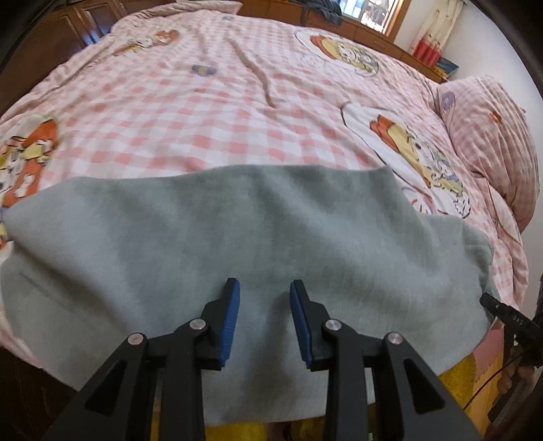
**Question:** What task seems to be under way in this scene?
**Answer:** A grey cloth seems to be getting spread out or folded on a bed.

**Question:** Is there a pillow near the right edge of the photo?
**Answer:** Yes, there is.

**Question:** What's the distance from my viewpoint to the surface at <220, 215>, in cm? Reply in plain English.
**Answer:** Looks like 13.6 cm.

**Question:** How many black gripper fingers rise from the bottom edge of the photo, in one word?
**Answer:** Four

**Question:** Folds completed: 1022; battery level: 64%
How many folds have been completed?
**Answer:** 1022 folds have been completed.

